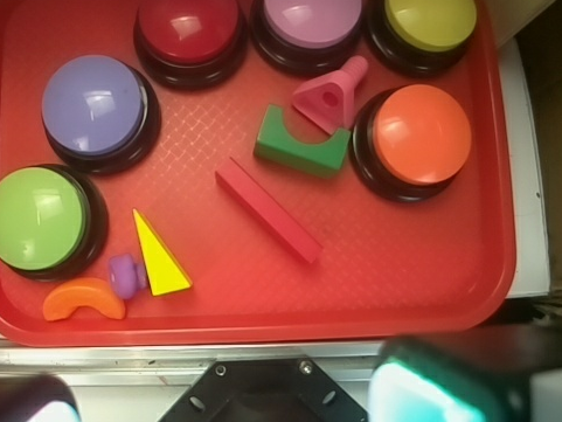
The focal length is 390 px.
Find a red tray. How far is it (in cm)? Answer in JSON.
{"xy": [438, 282], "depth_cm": 28.6}
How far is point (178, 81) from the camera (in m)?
0.282
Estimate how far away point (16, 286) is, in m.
0.286
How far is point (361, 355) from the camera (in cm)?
27.5
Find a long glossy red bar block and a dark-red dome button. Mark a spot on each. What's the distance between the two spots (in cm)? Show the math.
Long glossy red bar block: at (266, 211), depth ~ 26.0 cm
Dark-red dome button: at (187, 19), depth ~ 25.8 cm
Difference in the image plane ~ 14.3 cm
Depth difference = 26.0 - 25.8 = 0.2 cm
Straight-line distance = sqrt(difference in the image plane**2 + depth difference**2) = sqrt(14.3**2 + 0.2**2) = 14.3 cm
